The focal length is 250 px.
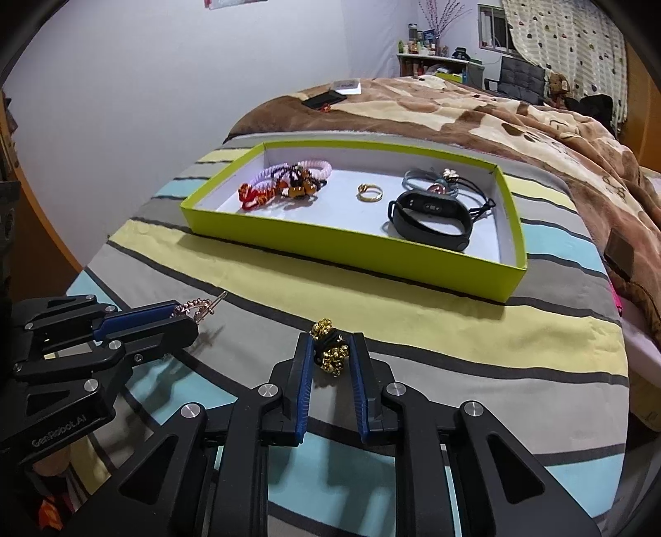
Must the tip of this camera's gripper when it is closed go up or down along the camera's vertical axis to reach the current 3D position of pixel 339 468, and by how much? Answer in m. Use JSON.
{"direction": "down", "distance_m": 0.052}

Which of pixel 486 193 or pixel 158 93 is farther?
pixel 158 93

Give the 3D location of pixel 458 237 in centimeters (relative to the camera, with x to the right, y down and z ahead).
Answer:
(9.0, -2.8, 15.9)

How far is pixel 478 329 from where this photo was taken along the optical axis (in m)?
0.13

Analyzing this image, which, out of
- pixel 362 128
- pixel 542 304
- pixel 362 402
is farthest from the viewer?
pixel 362 128

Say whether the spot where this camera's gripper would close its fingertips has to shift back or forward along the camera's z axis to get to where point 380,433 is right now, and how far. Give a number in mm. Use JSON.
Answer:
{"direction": "back", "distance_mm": 64}

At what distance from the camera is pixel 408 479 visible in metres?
0.04

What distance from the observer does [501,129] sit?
1.707ft

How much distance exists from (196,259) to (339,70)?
6.711 ft

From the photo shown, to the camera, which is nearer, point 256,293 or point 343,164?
point 256,293

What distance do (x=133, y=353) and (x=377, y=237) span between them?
0.469 feet

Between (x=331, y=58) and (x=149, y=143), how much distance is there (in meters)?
1.40

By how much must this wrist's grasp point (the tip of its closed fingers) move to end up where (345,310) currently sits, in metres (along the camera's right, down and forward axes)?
(0.009, -0.017, 0.022)

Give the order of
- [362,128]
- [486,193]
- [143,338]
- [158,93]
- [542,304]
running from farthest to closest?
1. [158,93]
2. [362,128]
3. [486,193]
4. [542,304]
5. [143,338]

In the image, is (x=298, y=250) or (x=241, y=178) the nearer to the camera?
(x=298, y=250)

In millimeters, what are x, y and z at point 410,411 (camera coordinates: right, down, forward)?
(25, 41, 67)

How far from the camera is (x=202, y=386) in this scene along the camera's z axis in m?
0.13

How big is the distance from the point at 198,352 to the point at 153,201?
0.981 ft

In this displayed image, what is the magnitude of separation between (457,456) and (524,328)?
0.351ft

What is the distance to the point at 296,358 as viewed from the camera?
10.0 cm

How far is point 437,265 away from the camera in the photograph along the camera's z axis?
0.454 ft

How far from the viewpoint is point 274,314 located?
156 millimetres

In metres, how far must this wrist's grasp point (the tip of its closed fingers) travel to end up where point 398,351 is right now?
0.04

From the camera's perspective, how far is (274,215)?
0.734 ft

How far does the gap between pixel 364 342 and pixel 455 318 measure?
6.3 centimetres

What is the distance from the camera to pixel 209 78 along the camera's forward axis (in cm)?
99.7

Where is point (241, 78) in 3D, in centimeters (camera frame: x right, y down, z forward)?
(-53.1, -120.4, 111.8)
